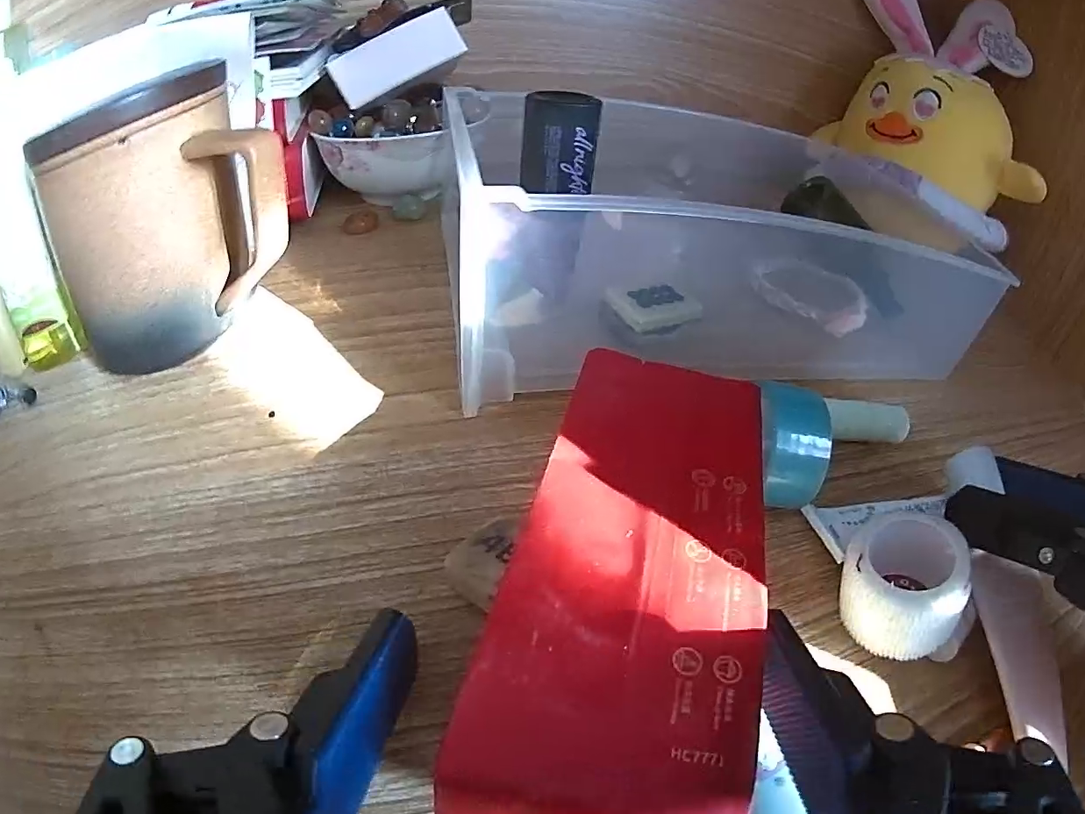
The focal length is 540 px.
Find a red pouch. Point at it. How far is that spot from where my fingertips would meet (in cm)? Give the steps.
Where the fingertips would meet: pixel (577, 619), depth ≈ 13.1 cm
Red pouch: pixel (625, 613), depth ≈ 10.1 cm
Forward = object depth − fingertip depth = 10.1 − 13.1 = -3.0 cm
Right of the fingertips ≈ 0.9 cm
Down from the fingertips ≈ -0.9 cm
Distance = √(forward² + right² + down²) = √((-3.0)² + 0.9² + (-0.9)²) = 3.3 cm
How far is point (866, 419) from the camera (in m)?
0.188
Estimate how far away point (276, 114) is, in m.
0.189
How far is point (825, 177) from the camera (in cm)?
26.7
